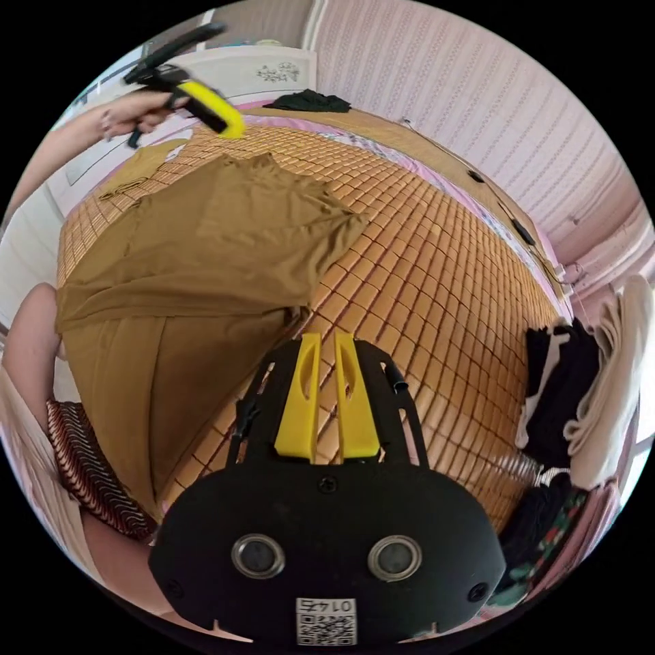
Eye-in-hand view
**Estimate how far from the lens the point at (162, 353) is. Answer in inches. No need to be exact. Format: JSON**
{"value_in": 7}

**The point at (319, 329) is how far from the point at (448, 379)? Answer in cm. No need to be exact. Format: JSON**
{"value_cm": 19}

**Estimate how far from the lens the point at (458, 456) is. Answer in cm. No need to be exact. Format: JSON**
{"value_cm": 19}

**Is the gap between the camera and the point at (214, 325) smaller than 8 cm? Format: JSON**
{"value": false}

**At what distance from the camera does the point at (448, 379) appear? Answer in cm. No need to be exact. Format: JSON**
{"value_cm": 23}

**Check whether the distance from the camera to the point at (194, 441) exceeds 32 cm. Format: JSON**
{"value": false}

